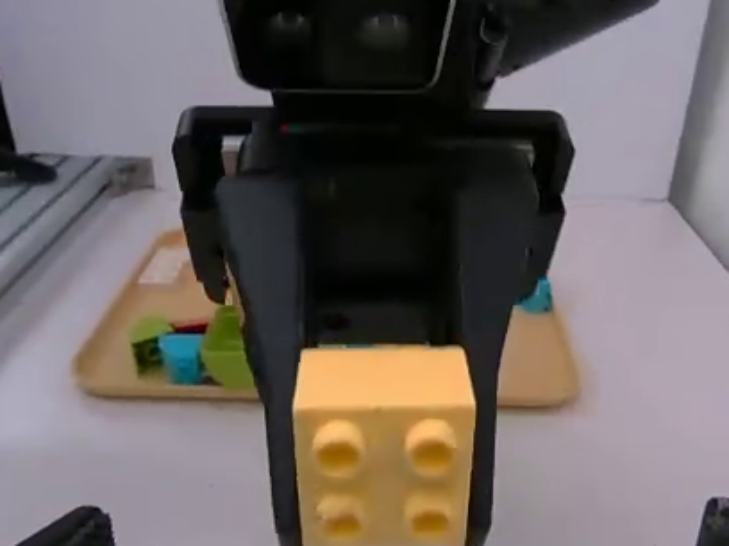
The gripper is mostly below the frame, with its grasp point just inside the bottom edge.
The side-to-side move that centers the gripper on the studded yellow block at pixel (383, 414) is 0.3 cm to the left.
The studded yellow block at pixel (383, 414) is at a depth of 11.8 cm.
